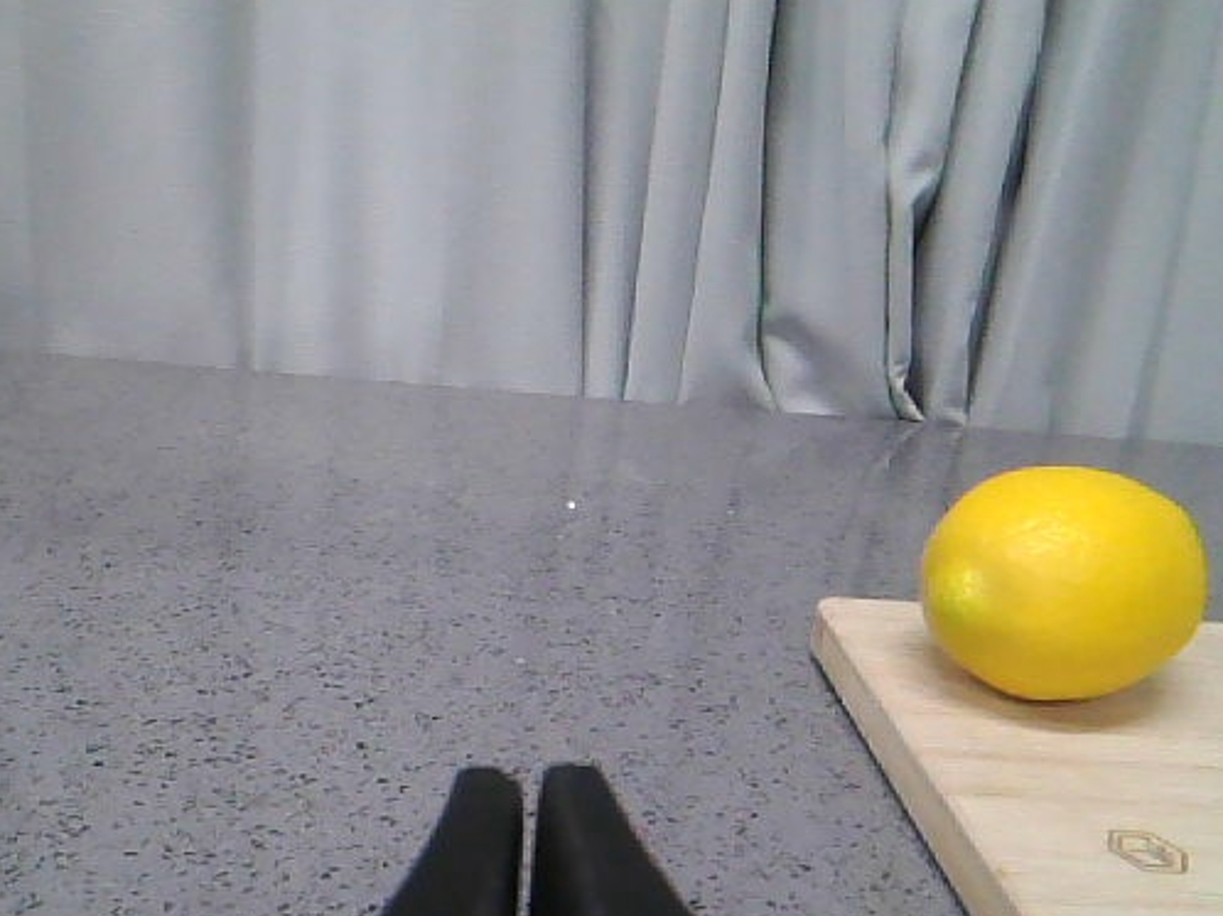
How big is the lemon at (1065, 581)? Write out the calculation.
Real size ≈ 6.4 cm
Endpoints: (1065, 467), (1065, 701)
Apparent size = 701 - 467 = 234 px
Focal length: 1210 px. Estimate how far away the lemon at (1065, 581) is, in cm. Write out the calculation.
Depth = focal length × real size / apparent size = 1210 × 6.4 / 234 = 33.1 cm
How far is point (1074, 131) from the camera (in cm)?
66.8
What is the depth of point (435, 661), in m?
0.376
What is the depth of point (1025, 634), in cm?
31.6
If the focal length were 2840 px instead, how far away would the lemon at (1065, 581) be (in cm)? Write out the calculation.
Depth = focal length × real size / apparent size = 2840 × 6.4 / 234 = 77.7 cm
